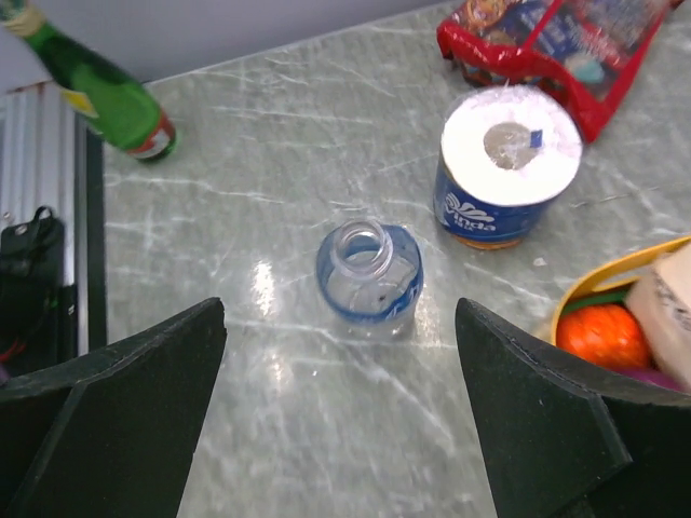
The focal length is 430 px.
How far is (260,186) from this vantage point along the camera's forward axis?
45.7 cm

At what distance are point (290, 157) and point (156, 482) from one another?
1.307ft

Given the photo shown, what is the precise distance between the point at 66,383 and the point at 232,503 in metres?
0.357

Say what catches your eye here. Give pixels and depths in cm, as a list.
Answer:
- open bottle (369, 270): 21.8 cm

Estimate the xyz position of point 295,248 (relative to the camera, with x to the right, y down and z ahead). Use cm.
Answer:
(-5.9, -0.8, 43.1)

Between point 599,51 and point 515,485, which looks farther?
point 599,51

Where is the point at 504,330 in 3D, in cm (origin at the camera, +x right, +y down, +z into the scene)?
(3.9, 1.9, 10.9)

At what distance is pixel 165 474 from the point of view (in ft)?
0.344

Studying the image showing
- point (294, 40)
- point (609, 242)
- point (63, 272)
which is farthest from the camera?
point (294, 40)

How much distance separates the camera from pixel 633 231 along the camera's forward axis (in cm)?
39.5

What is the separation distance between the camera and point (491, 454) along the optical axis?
111mm

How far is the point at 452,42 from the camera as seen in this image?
420 mm

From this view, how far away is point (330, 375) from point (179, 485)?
0.927 feet

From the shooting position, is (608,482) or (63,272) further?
(63,272)

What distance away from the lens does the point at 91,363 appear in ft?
0.288

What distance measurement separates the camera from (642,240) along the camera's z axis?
392 mm

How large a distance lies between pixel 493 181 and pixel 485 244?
0.292ft

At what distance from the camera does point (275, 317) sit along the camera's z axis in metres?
0.413
